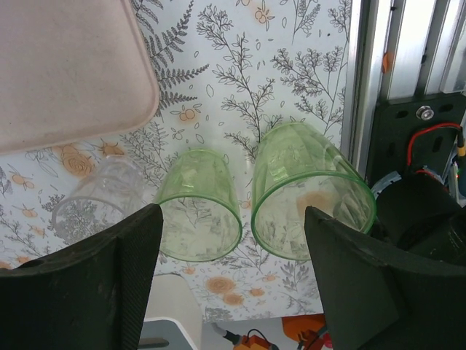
[request] Seen from the wrist camera, if the gripper carried a box over to the green tumbler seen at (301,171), which way would the gripper move, right or left?
[reply] right
[request] Is the pale pink tray seen at (78,80)'s pixel x-coordinate greater than half the image width?
[reply] no
